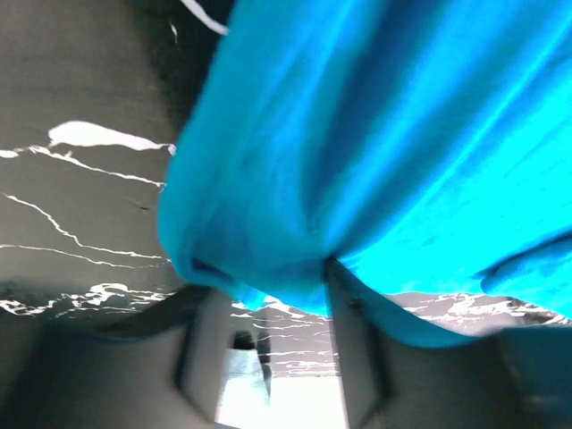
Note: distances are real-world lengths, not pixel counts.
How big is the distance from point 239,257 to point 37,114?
0.072 meters

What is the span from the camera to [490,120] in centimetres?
9.0

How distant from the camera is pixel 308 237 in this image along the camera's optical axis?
124 mm

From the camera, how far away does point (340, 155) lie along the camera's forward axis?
9.7 cm

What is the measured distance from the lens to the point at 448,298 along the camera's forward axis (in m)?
0.218

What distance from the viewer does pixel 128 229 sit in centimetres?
12.5

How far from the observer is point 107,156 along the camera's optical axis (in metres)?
0.095

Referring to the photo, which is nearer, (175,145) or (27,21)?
(27,21)

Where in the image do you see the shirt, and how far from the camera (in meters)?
[357,135], 0.092 meters

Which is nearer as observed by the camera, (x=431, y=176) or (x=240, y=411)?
(x=431, y=176)

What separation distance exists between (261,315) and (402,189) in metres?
0.137

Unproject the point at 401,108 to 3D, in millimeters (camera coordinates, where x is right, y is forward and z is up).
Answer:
(28, 85, 27)

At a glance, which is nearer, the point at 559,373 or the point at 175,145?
the point at 559,373

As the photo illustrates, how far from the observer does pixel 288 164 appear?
100mm

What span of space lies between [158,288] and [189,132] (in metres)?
0.107

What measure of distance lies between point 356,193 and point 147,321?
0.068 meters

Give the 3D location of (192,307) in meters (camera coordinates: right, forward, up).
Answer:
(-0.023, 0.086, -0.022)

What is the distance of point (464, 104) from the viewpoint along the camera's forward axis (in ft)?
0.286
